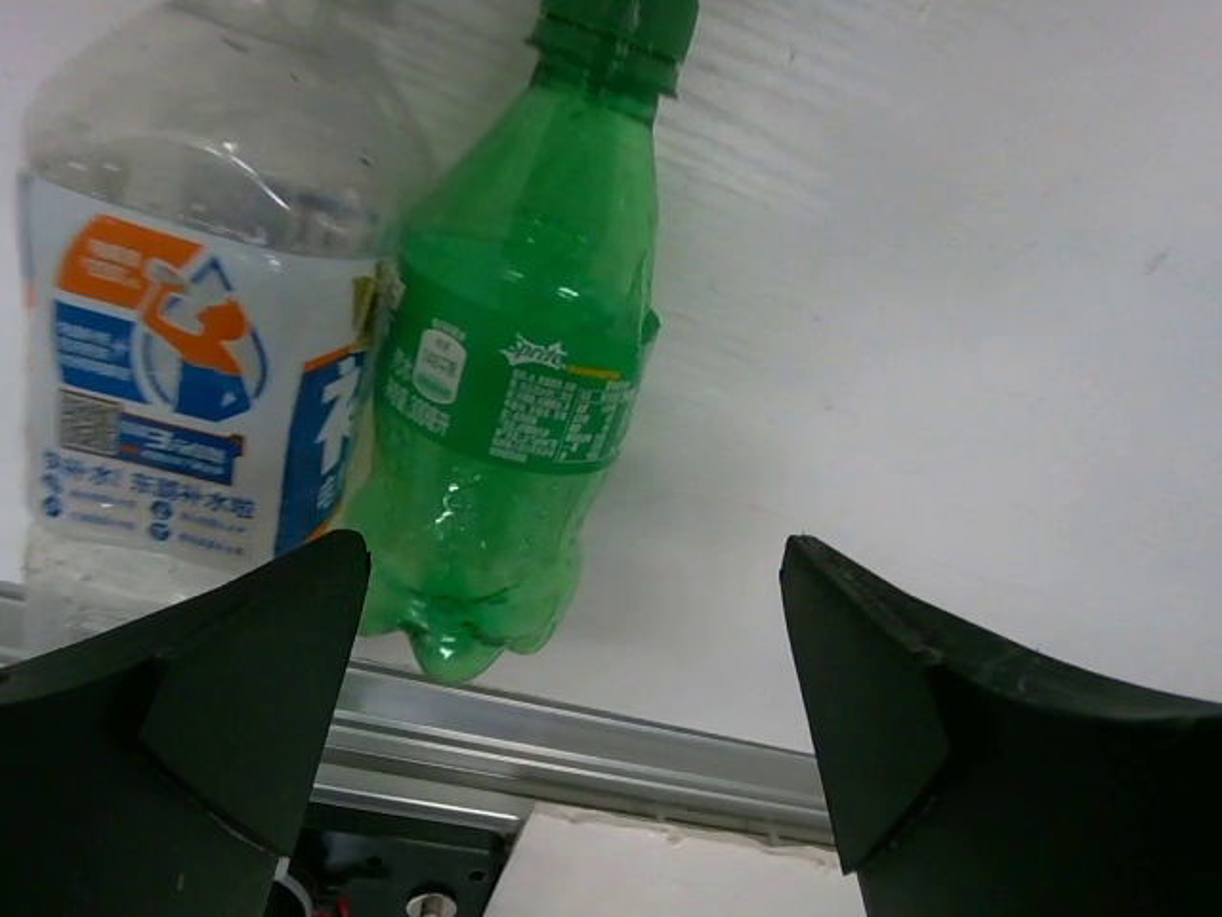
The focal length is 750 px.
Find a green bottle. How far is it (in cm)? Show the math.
Pixel: (512, 383)
Edge pixels: (396, 304), (646, 357)
Apparent size = √((646 − 396)² + (357 − 304)²) = 256 px
Real size ≈ 5.2 cm
Depth = focal length × real size / apparent size = 750 × 5.2 / 256 = 15.2 cm
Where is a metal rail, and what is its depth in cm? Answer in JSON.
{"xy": [631, 755], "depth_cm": 28.6}
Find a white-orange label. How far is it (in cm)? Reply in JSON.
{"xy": [182, 344], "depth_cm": 13.5}
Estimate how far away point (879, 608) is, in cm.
10.1
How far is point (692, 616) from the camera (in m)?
0.26
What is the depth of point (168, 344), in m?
0.14
